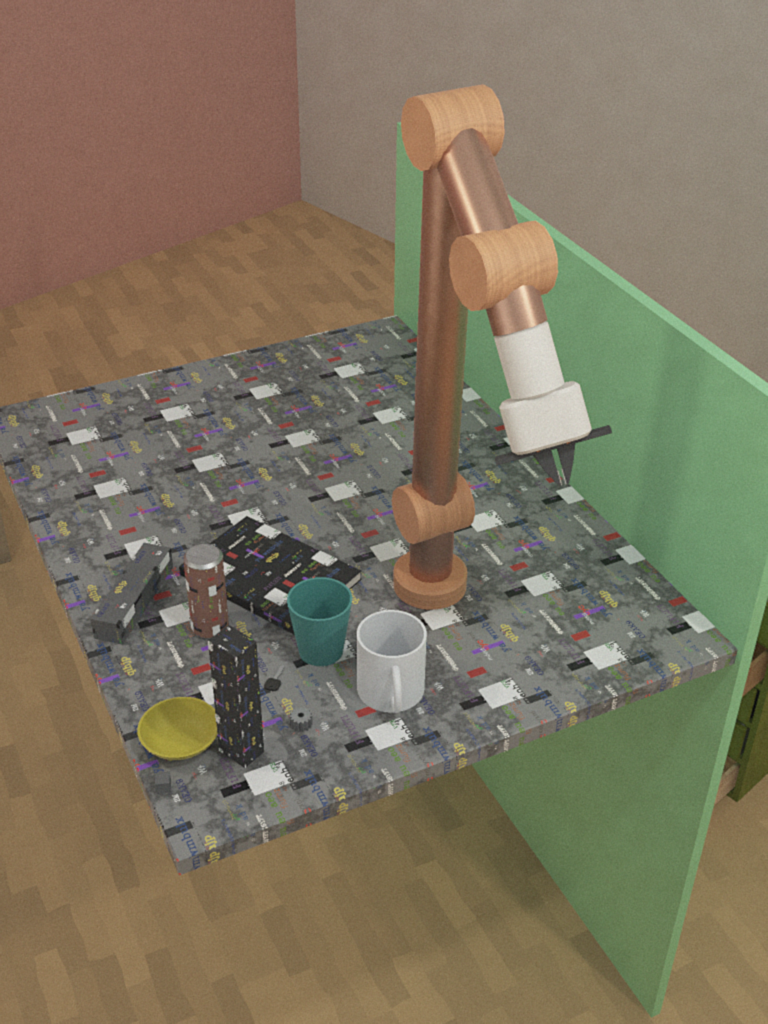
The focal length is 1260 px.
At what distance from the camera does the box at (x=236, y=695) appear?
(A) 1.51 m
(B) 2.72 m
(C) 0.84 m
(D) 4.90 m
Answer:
A
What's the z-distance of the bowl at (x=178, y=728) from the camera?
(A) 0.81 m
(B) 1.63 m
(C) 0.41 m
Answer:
B
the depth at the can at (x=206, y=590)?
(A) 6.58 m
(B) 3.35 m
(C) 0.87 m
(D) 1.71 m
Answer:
D
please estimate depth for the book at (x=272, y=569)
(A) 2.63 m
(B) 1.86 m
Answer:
B
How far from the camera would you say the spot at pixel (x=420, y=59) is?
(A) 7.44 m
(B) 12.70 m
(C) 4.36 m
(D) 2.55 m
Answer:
C
